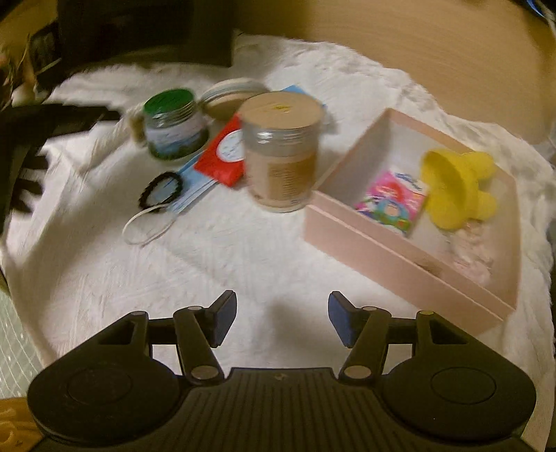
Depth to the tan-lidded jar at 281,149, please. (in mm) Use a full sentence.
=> From where the picture was taken, the tan-lidded jar at 281,149 is about 214 millimetres away.
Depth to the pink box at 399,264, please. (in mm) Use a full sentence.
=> From where the picture was taken, the pink box at 399,264 is about 206 millimetres away.
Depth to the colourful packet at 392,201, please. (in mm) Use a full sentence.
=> From where the picture was taken, the colourful packet at 392,201 is about 267 millimetres away.
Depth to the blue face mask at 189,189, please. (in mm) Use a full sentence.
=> From where the picture was taken, the blue face mask at 189,189 is about 305 millimetres away.
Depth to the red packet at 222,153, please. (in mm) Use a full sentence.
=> From where the picture was taken, the red packet at 222,153 is about 292 millimetres away.
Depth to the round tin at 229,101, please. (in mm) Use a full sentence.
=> From where the picture was taken, the round tin at 229,101 is about 301 millimetres away.
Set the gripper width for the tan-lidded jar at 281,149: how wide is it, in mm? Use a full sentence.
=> Width-wise, the tan-lidded jar at 281,149 comes in at 70 millimetres.
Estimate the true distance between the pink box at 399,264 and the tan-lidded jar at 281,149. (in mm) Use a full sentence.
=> The straight-line distance between the pink box at 399,264 and the tan-lidded jar at 281,149 is 141 millimetres.
